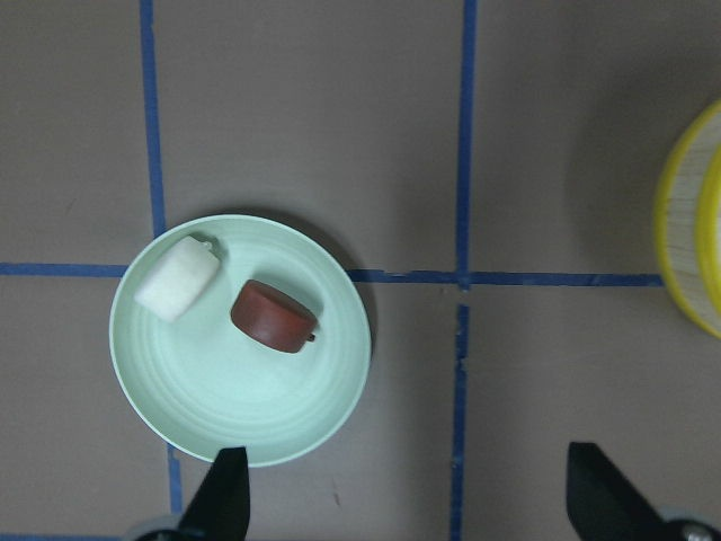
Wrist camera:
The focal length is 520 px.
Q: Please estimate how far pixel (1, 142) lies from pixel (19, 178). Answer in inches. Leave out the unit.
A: 1.2
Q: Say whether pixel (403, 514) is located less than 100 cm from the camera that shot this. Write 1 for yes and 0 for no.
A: 1
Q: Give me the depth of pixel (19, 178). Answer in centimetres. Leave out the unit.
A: 41.2
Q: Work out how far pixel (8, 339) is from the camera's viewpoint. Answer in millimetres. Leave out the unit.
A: 433
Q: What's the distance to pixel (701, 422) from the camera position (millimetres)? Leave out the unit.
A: 442
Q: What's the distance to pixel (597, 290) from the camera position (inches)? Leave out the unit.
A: 16.7
